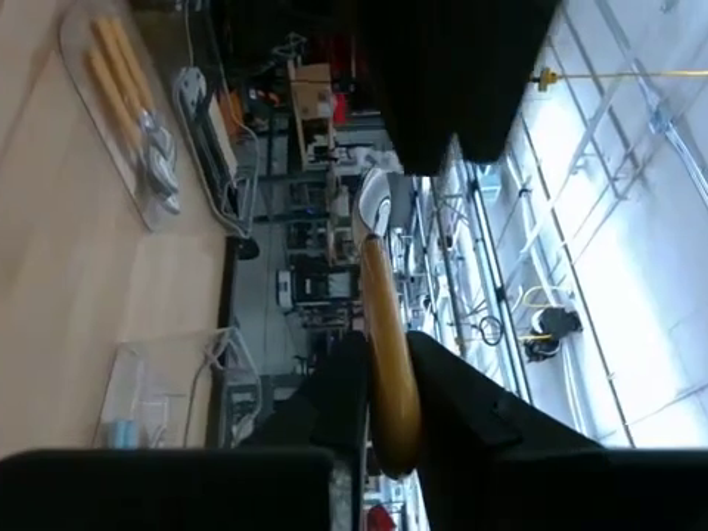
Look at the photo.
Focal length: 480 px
how far is it the surface at x=637, y=176 to the orange handle seen at x=388, y=387
[A] 12.6 m
[B] 3.9 m
[C] 2.2 m
[D] 7.0 m
[B] 3.9 m
depth from camera for the surface at x=254, y=98
[A] 3.1 m
[B] 5.2 m
[A] 3.1 m
Along the viewing direction, how far away is the orange handle seen at x=388, y=387, in m? Round it.
0.1 m.
How much distance lies between the surface at x=254, y=98 and the surface at x=608, y=191, point to point?
[A] 2.7 m
[B] 3.9 m
[C] 1.8 m
[A] 2.7 m
How far is the surface at x=608, y=191 from where the picture was taken?
[A] 2.3 m
[B] 1.5 m
[C] 0.9 m
[D] 3.6 m
[D] 3.6 m
Which is the far one, the surface at x=201, y=146 or the surface at x=696, y=108?
[A] the surface at x=201, y=146
[B] the surface at x=696, y=108
[B] the surface at x=696, y=108
How far from the camera would you say the surface at x=637, y=176 is?
[A] 3.4 m
[B] 6.9 m
[A] 3.4 m
I want to know how far the surface at x=158, y=24 is from the camera.
[A] 0.3 m
[B] 0.5 m
[C] 0.1 m
[D] 1.1 m
[B] 0.5 m
